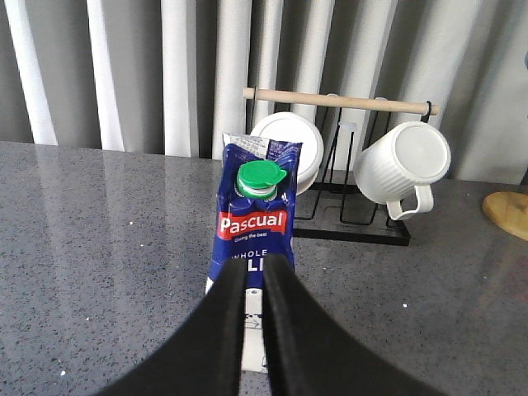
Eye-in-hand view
the cup near (409, 158) depth estimate ... 45.8 centimeters
width across the cup near (409, 158) ... 11.4 centimeters
